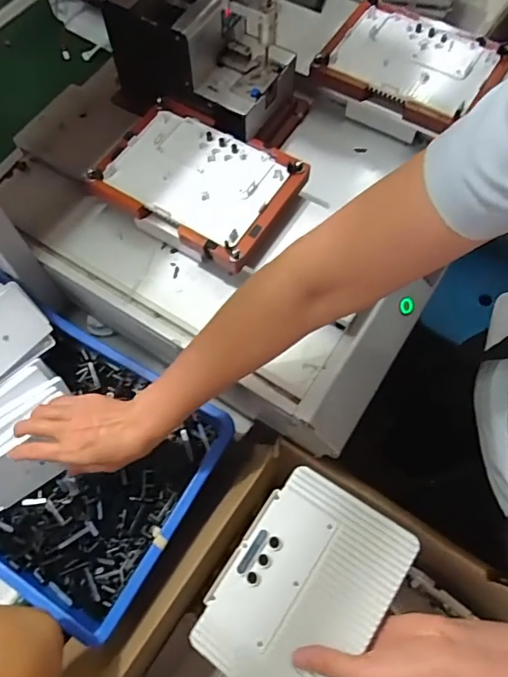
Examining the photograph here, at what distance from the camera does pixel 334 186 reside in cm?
64.8

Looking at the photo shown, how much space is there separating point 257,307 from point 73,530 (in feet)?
1.225

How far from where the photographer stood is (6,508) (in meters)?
0.581

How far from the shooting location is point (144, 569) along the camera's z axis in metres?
0.538

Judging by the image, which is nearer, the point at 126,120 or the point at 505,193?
the point at 505,193

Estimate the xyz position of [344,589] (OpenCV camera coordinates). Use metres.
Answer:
(0.080, 0.224, 0.442)

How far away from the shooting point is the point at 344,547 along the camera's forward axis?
0.454 meters

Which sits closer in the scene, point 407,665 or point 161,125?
point 407,665

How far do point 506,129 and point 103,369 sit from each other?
1.743 feet

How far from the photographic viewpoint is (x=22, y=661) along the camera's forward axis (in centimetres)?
39.5

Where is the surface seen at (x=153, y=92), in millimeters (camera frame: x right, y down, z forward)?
(-131, -318, 647)

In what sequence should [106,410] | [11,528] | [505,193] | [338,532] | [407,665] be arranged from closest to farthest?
[505,193]
[407,665]
[338,532]
[106,410]
[11,528]

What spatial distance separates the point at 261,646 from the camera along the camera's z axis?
1.403ft

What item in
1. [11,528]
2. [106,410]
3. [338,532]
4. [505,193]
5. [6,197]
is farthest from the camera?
[6,197]

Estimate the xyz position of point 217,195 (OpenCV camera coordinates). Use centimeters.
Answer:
(-4.3, -16.4, 57.1)

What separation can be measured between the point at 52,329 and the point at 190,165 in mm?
268

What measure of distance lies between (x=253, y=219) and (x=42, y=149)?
30.5 cm

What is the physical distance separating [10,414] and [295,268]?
0.399m

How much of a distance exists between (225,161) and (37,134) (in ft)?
0.831

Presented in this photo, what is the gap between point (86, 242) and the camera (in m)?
0.626

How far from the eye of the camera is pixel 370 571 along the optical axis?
0.443m

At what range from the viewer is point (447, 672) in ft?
1.213

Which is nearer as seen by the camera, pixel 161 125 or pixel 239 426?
pixel 161 125
